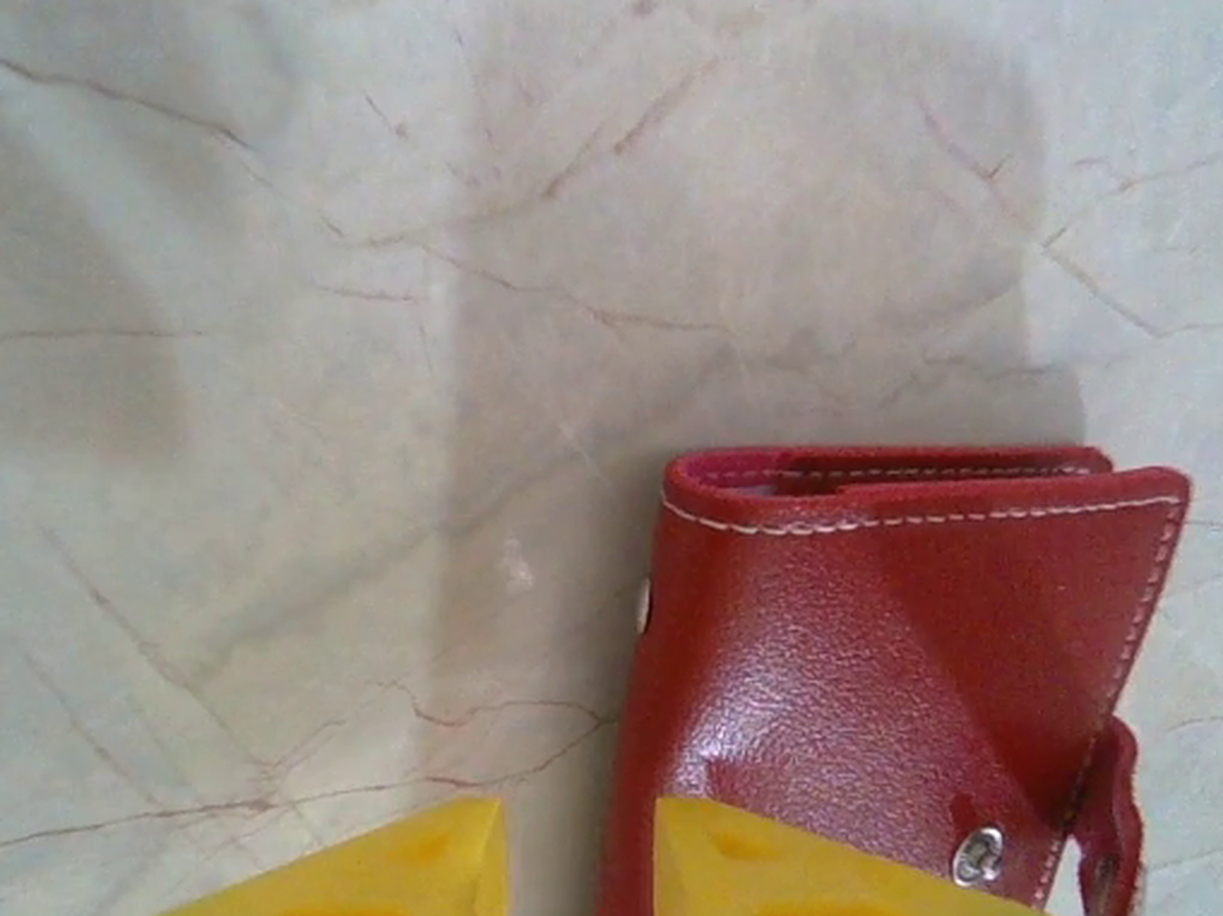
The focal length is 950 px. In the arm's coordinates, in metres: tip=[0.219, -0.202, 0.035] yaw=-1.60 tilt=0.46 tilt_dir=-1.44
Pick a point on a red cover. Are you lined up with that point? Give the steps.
Red cover: pixel (892, 635)
Where the gripper would land: (498, 728)
Offset right in the picture ≈ 0.040 m
Offset up in the picture ≈ 0.012 m
Picture right, in the arm's axes = (cos(yaw), sin(yaw)) = (cos(-1.60), sin(-1.60)) = (-0.029, -1.000)
Picture up, in the arm's axes = (-sin(yaw), cos(yaw)) = (1.000, -0.029)
Move = offset right × picture right + offset up × picture up = 0.040 × (-0.029, -1.000) + 0.012 × (1.000, -0.029) = (0.011, -0.040) m
Goal = tip + move = (0.219, -0.202) + (0.011, -0.040) = (0.230, -0.242) m
Length of the move = √(0.011² + (-0.040)²) = 0.041 m
Lined up (within 0.02 m)? 0.041 ≥ 0.02, so no
